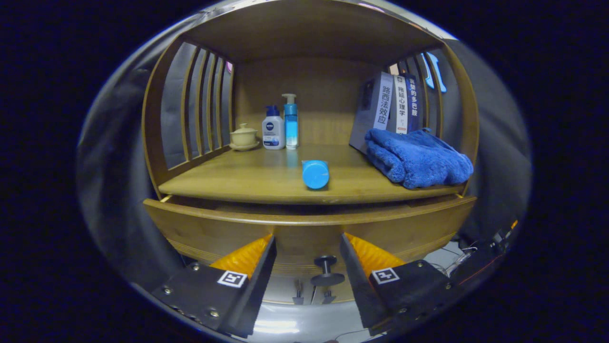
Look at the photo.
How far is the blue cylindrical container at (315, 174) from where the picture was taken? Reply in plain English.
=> About 17.6 centimeters from the camera.
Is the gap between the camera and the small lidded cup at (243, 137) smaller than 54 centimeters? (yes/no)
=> yes
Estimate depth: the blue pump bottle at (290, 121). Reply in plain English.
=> About 40.4 centimeters from the camera.
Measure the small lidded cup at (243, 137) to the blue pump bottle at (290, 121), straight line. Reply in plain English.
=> Roughly 14.0 centimeters.
